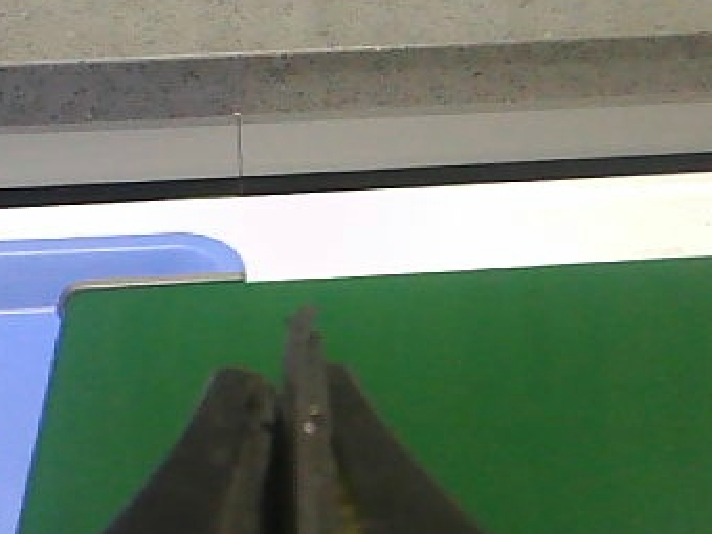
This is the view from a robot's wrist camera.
> The point at x=80, y=472 and the belt at x=549, y=392: distance?
Options: 362 mm | 1618 mm | 171 mm | 765 mm
171 mm
> Any idea how far the point at x=279, y=488 is from the point at x=128, y=3?
Options: 804 mm | 566 mm
566 mm
> Depth order question: does the point at x=132, y=105 come after the belt at x=549, y=392 going away from the camera?
Options: Yes | No
Yes
